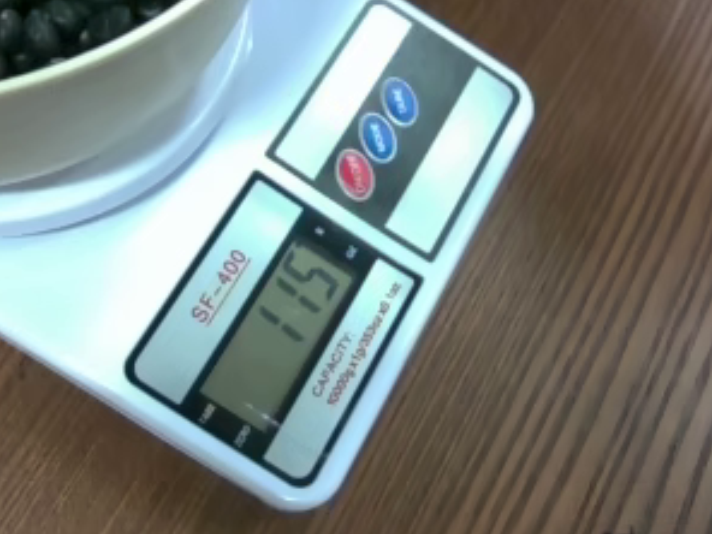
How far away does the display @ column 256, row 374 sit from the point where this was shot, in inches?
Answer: 8in
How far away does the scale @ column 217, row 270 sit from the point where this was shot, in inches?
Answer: 8in
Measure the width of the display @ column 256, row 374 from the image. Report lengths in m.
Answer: 0.02m
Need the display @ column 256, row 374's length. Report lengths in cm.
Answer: 5cm
